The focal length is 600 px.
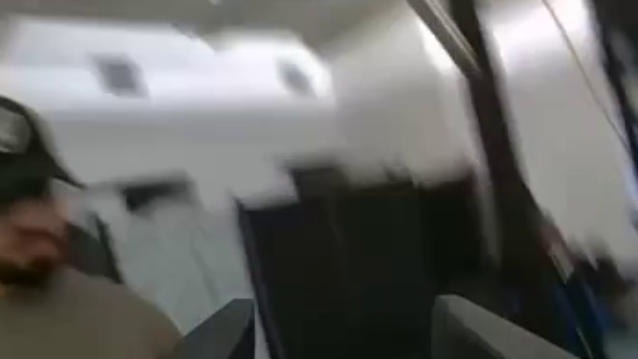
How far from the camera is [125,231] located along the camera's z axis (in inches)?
133.94

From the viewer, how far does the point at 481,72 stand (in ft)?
2.509

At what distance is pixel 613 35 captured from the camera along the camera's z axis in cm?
393.5

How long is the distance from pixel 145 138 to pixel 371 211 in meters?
1.463

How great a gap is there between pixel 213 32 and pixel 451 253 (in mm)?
2165

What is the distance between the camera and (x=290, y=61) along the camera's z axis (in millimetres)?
4496

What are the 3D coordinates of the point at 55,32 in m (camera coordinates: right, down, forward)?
(-1.579, -0.879, 3.590)

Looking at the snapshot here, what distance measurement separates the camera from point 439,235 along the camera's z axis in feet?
12.781

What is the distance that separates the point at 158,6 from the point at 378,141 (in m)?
1.973

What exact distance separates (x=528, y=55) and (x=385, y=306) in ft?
6.347

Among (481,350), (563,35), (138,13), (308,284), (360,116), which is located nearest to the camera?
(481,350)

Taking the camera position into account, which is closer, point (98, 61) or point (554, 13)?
point (98, 61)

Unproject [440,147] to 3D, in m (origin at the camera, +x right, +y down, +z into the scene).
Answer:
(0.912, -0.232, 4.557)

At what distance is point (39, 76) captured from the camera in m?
3.476

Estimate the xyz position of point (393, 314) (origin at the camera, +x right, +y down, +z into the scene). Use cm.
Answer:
(43.4, 79.6, 347.9)

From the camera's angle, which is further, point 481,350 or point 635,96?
point 635,96

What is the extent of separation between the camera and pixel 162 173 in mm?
3693

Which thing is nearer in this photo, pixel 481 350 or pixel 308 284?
pixel 481 350

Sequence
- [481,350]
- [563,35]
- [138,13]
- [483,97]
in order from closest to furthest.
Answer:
[481,350]
[483,97]
[138,13]
[563,35]

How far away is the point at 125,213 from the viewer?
11.276 feet

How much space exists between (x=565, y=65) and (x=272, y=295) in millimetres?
2393

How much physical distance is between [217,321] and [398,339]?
3515 mm

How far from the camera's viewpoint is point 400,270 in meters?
3.573
